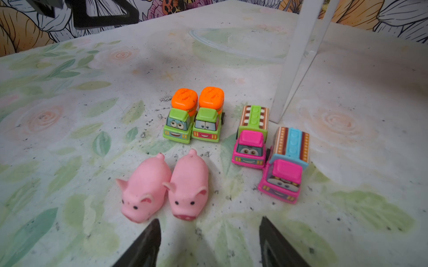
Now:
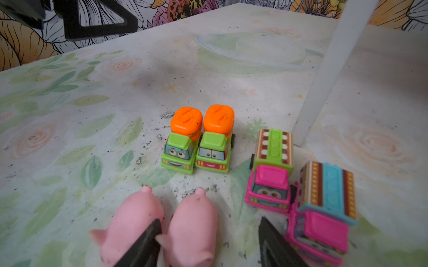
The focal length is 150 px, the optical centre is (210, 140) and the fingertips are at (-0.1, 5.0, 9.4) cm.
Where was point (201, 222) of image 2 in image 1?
[197, 170]
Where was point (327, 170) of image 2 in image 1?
[291, 132]
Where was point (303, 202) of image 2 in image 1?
[272, 154]
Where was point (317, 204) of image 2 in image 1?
[282, 153]
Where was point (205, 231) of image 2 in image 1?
[200, 176]
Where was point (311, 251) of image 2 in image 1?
[277, 189]
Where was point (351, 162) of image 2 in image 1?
[316, 134]
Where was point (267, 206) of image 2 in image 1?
[248, 163]
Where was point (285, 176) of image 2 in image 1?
[261, 137]
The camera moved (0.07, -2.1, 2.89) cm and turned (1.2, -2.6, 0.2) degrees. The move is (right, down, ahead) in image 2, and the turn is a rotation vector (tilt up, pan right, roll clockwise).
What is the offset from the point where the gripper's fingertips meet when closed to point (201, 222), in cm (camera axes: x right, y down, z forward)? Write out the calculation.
Same point in image 1: (197, 170)
Lens distortion: small
Without the rotation = (197, 170) rotated by (-1.2, 2.6, -0.2) degrees = (204, 173)
Disparity in y = 173 - 222 = -49 px
Pixels from centre = 173 - 140 = 33 px
Depth = (focal length · move down - pixels from centre · move ahead) / disparity = (150 · (-2.1) - 33 · 2.89) / (-49) = (-315 - 95.37) / (-49) = -410.37 / (-49) = 8.4 cm
Right of the camera ≈ -0.5 cm
Down from the camera ≈ 4.2 cm
Offset = (right, down, depth) - fingertips = (-0.5, 4.2, 8.4) - (-0.1, 5.0, 9.4) = (-0.4, -0.8, -1.0) cm
Between the fingers? maybe
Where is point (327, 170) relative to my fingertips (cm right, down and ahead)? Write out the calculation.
Same point in image 1: (291, 132)
Lens distortion: small
Without the rotation = (291, 132) rotated by (-1.2, 2.6, -0.2) degrees = (300, 135)
Disparity in y = 135 - 170 = -35 px
Pixels from centre = 135 - 140 = -5 px
Depth = (focal length · move down - pixels from centre · move ahead) / disparity = (150 · (-2.1) - (-5) · 2.89) / (-35) = (-315 - (-14.45)) / (-35) = -300.55 / (-35) = 8.6 cm
Right of the camera = (x - centre x) · depth / focal length = (327 - 210) · 8.6 / 150 = 6.7 cm
Down from the camera = (y - centre y) · depth / focal length = (170 - 140) · 8.6 / 150 = 1.7 cm
Offset = (right, down, depth) - fingertips = (6.7, 1.7, 8.6) - (-0.1, 5.0, 9.4) = (6.8, -3.3, -0.8) cm
Between the fingers? no
